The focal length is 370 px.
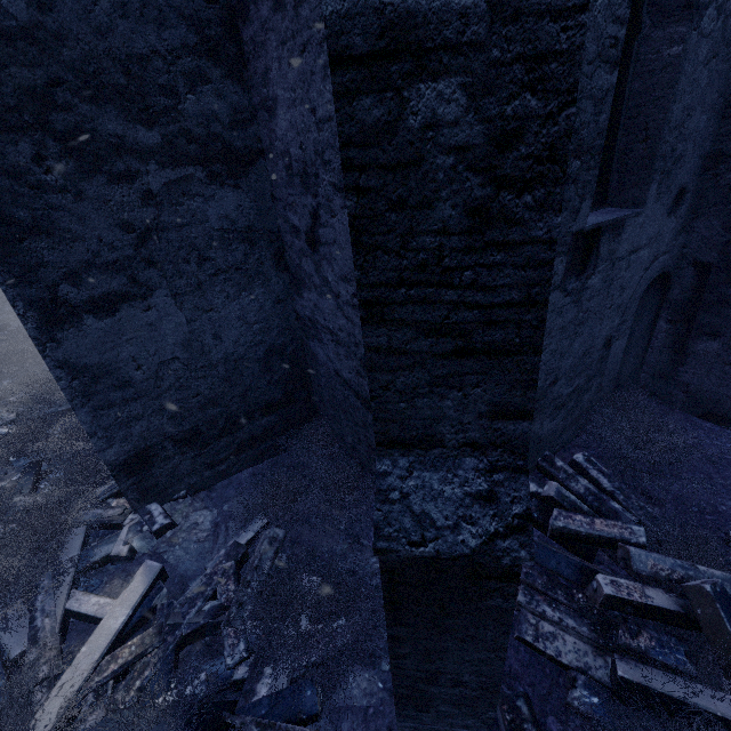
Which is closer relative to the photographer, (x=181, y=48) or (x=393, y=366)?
(x=393, y=366)

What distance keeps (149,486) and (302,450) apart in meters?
1.79

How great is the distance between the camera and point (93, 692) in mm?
2775

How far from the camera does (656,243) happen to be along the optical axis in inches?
161

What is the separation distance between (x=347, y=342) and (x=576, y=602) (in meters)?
2.96

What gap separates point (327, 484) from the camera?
4.31m

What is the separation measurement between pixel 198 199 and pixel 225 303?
3.40 ft

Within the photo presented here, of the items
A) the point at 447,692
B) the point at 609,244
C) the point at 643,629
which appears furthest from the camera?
the point at 609,244

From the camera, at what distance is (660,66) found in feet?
10.3

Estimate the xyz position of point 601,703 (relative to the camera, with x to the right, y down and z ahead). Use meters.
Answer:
(1.62, 2.31, 2.51)

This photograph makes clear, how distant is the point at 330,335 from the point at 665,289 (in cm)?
439

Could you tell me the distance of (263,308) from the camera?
4.24 meters

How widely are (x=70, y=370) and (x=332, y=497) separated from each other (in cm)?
283

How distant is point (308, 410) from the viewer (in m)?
5.12

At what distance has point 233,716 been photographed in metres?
2.53

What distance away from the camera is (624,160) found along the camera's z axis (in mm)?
3602

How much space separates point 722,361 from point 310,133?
5489 millimetres

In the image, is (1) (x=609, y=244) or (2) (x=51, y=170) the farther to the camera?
(1) (x=609, y=244)

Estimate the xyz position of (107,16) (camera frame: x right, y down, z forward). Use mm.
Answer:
(-1953, -2646, 2771)

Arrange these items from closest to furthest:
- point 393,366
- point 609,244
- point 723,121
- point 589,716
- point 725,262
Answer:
1. point 393,366
2. point 589,716
3. point 609,244
4. point 723,121
5. point 725,262

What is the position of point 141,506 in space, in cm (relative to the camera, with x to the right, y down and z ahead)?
(-260, 164, 424)

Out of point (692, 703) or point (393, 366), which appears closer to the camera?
point (393, 366)

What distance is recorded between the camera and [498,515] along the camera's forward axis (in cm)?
141
